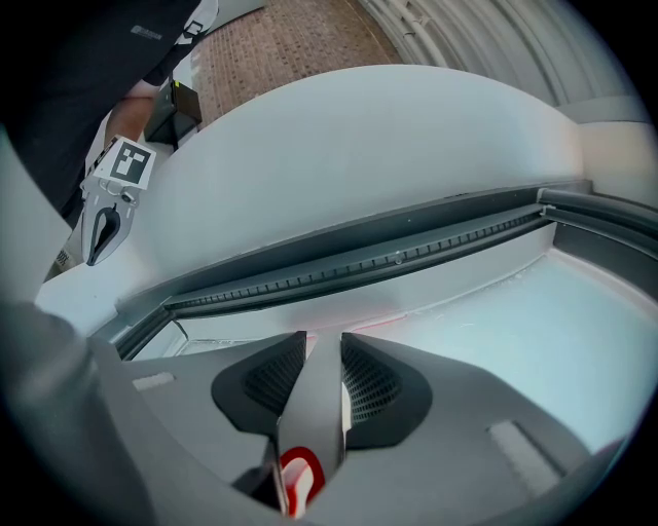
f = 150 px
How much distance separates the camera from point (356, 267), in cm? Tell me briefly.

Around 17.5 centimetres.

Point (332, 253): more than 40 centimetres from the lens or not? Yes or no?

no

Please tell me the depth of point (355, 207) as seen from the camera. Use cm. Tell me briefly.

23.5 centimetres from the camera.

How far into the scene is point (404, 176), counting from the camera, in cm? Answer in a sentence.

I'd say 21.1 centimetres.

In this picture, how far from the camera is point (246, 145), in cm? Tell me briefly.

About 19.9 centimetres from the camera.

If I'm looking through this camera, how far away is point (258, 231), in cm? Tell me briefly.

25.6 centimetres from the camera.

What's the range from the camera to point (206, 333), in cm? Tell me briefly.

Approximately 22.0 centimetres.

